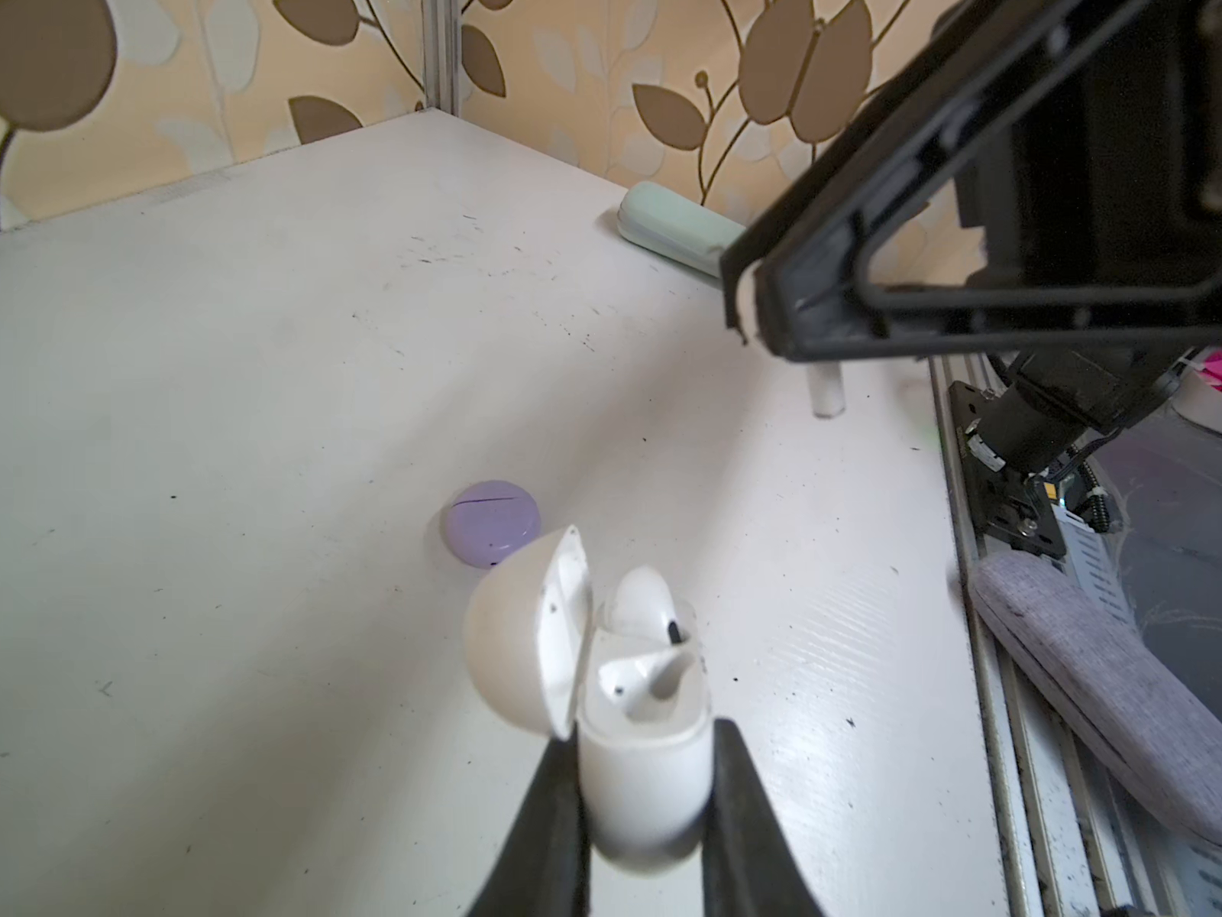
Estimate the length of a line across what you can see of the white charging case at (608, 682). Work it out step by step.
Real size ≈ 4.9 cm
Edges: (511, 556), (704, 807)
Size in pixels = √((704 - 511)² + (807 - 556)²) = 317 px
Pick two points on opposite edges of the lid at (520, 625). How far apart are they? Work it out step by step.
Real size ≈ 2.0 cm
Edges: (466, 617), (582, 635)
Size in pixels = √((582 - 466)² + (635 - 617)²) = 117 px
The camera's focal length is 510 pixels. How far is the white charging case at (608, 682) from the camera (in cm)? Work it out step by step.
Depth = focal length × real size / size in pixels = 510 × 4.9 / 317 = 7.9 cm
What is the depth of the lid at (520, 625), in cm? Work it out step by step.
Depth = focal length × real size / size in pixels = 510 × 2.0 / 117 = 8.7 cm
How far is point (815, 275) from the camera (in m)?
0.077
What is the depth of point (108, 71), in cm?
40.2
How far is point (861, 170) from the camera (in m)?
0.075
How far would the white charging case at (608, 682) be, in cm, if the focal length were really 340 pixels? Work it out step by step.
Depth = focal length × real size / size in pixels = 340 × 4.9 / 317 = 5.3 cm
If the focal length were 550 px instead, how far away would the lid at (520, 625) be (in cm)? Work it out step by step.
Depth = focal length × real size / size in pixels = 550 × 2.0 / 117 = 9.4 cm
